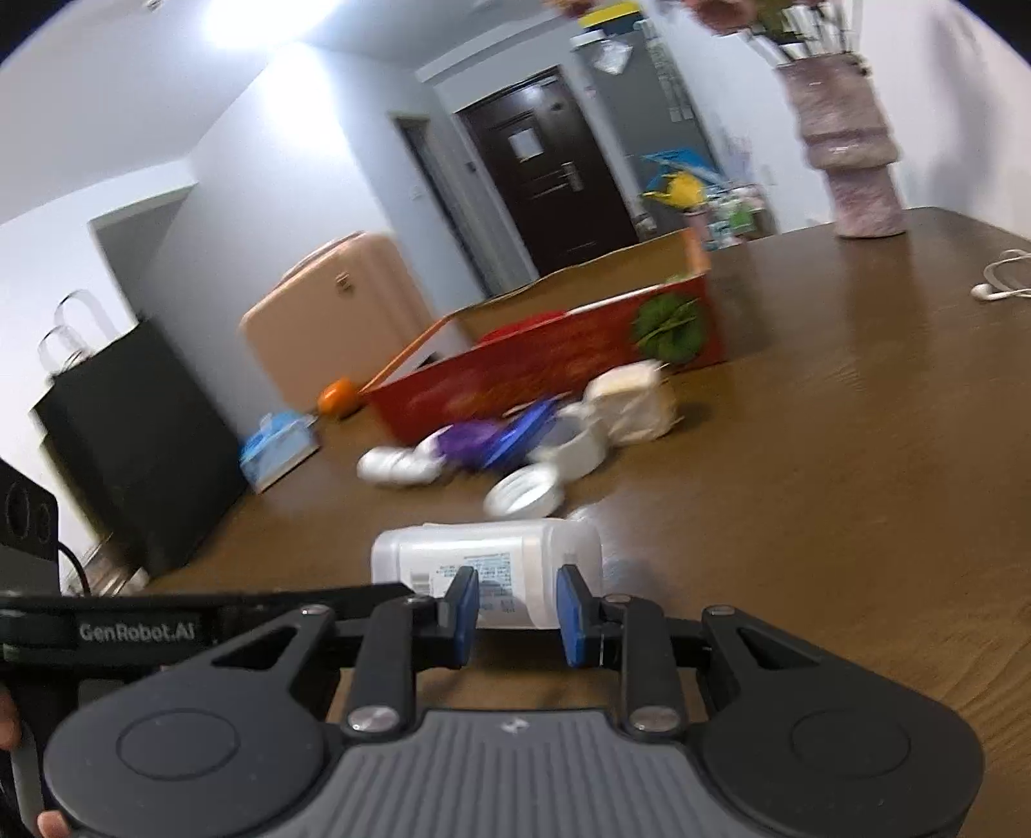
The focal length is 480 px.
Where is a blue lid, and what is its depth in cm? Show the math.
Position in the image: (528, 428)
Edges: (491, 469), (557, 402)
Span in the image = √((557 - 491)² + (469 - 402)²) = 94 px
Real span ≈ 6.1 cm
Depth = focal length × real span / span in the image = 480 × 6.1 / 94 = 31.1 cm
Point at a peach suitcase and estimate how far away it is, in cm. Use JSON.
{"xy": [341, 312], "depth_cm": 68.6}
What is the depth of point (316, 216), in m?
2.675
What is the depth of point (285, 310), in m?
0.698
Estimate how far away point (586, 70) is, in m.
2.216
